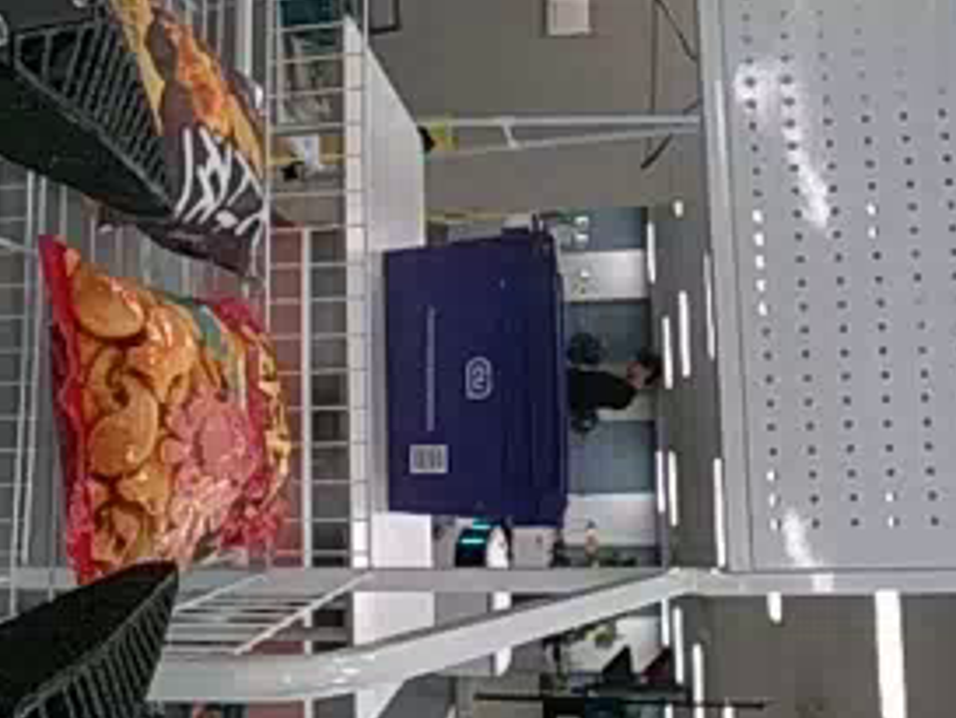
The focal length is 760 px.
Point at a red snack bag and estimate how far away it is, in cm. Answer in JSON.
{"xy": [155, 418], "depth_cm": 33.0}
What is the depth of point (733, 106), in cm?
52.6
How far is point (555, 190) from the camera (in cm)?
271.4
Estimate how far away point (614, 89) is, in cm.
223.1
